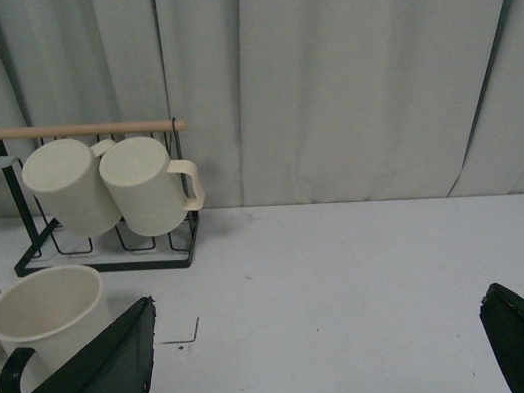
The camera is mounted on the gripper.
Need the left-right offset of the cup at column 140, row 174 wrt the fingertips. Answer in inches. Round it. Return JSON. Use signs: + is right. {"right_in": -6}
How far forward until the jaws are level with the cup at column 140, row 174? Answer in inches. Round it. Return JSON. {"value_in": 12}
